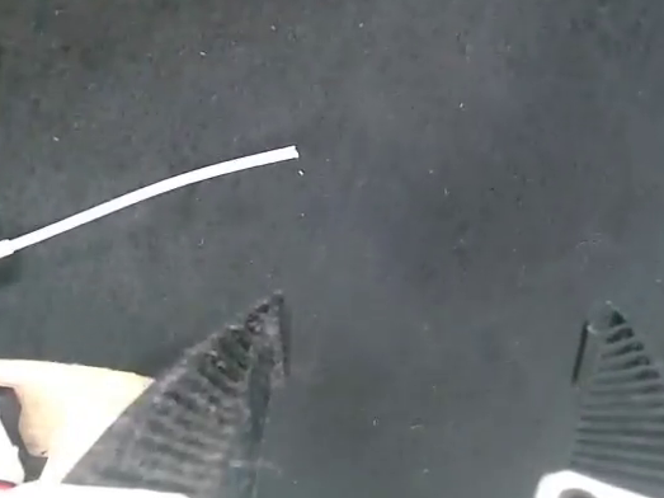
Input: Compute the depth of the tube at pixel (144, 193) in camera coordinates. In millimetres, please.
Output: Close to 185 mm.
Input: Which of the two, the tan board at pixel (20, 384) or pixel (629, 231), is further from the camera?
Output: The farther one is pixel (629, 231).
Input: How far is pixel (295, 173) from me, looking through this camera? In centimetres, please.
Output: The depth is 19.4 cm.
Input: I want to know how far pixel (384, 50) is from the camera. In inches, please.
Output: 7.5 in or so.
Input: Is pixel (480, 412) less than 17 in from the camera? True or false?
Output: true
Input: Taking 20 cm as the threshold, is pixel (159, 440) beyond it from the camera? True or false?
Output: false
